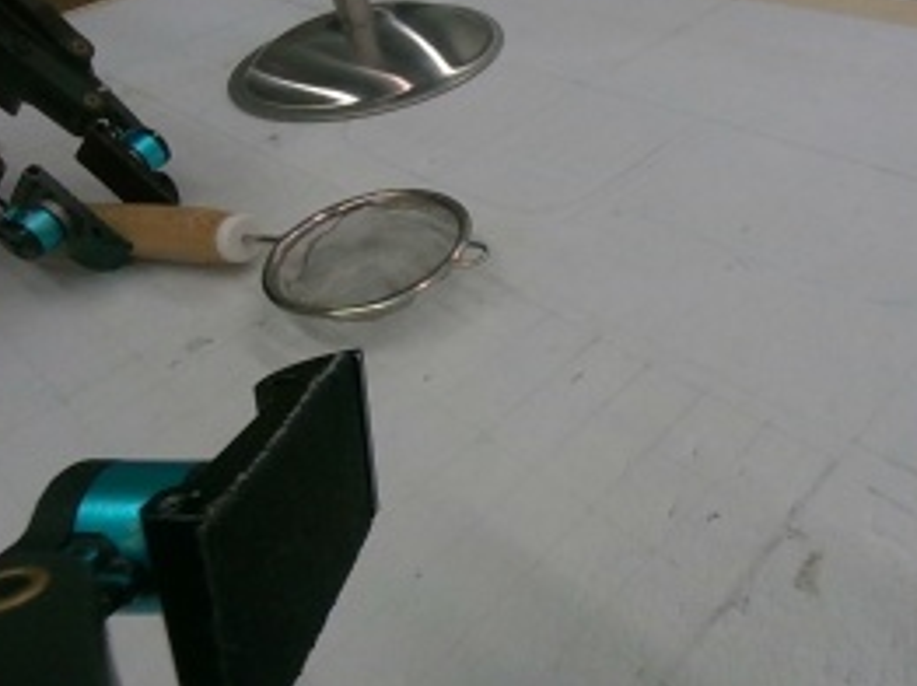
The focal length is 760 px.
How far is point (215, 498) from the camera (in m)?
0.065
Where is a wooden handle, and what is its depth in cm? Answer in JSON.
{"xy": [176, 232], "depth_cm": 27.2}
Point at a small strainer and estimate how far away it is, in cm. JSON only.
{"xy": [379, 246], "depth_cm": 27.5}
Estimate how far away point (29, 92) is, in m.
0.277
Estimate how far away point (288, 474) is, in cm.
7.7
